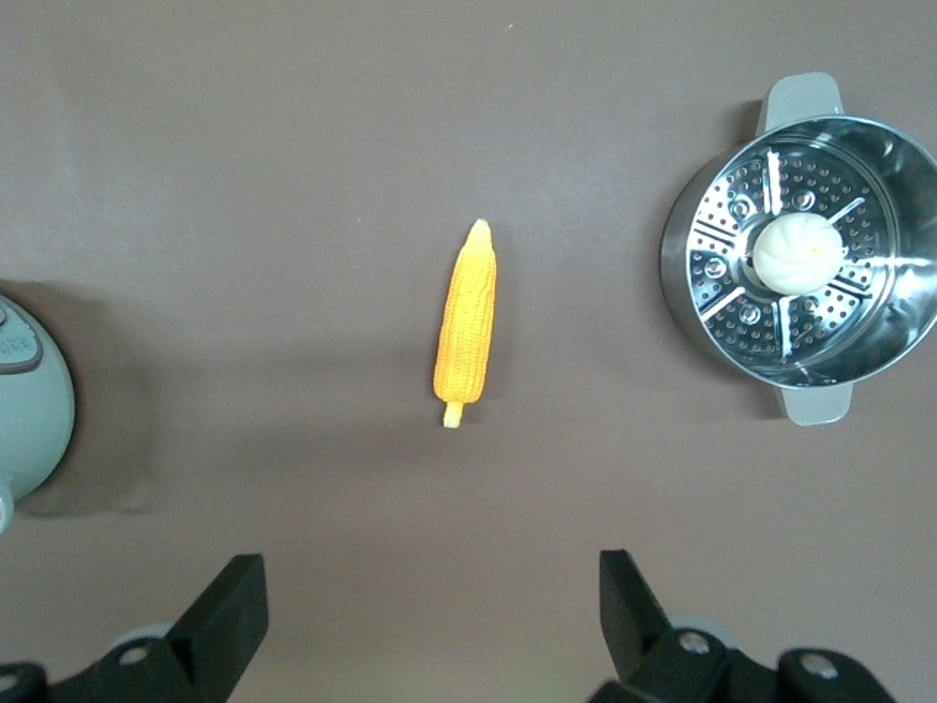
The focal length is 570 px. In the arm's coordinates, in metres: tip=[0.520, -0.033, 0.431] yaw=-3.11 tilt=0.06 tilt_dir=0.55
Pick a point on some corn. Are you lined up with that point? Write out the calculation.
Corn: at (460, 359)
Going straight down, the gripper lands at: (477, 357)
Error right in the picture ~ -0.016 m
Error up in the picture ~ -0.002 m
Picture right, in the arm's axes = (cos(yaw), sin(yaw)) = (cos(-3.11), sin(-3.11)) = (-1.000, -0.032)
Picture up, in the arm's axes = (-sin(yaw), cos(yaw)) = (0.032, -1.000)
Move = error right * picture right + error up * picture up = -0.016 * (-1.000, -0.032) + (-0.002) * (0.032, -1.000) = (0.016, 0.003) m
New position = tip + move = (0.520, -0.033) + (0.016, 0.003) = (0.536, -0.030) m
Distance to move = sqrt(0.016**2 + 0.003**2) = 0.016 m
Lined up (within 0.02 m)? 0.016 < 0.02, so yes
